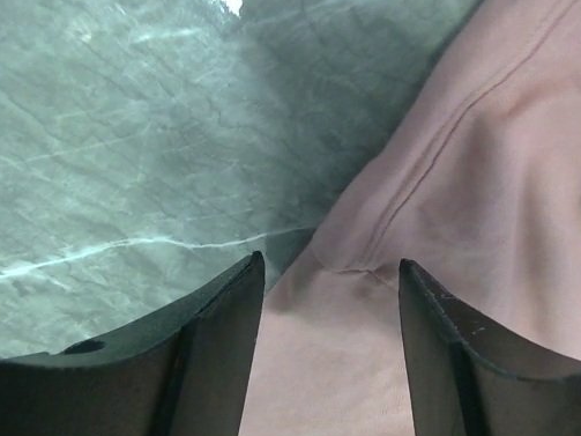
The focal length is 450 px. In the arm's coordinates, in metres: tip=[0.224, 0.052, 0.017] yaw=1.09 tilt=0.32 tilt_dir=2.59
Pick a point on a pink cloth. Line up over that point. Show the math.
Pink cloth: at (546, 176)
Going straight down, the gripper lands at: (330, 260)
Error right in the picture ≈ 0.068 m
Error up in the picture ≈ 0.030 m
Picture right, in the arm's axes = (cos(yaw), sin(yaw)) = (cos(1.09), sin(1.09)) = (0.462, 0.887)
Picture up, in the arm's axes = (-sin(yaw), cos(yaw)) = (-0.887, 0.462)
Move = error right · picture right + error up · picture up = 0.068 · (0.462, 0.887) + 0.030 · (-0.887, 0.462) = (0.005, 0.074) m
Target = tip + move = (0.224, 0.052) + (0.005, 0.074) = (0.229, 0.126) m
Distance to move = √(0.005² + 0.074²) = 0.074 m
Already lined up (within 0.02 m)? 0.074 ≥ 0.02, so no
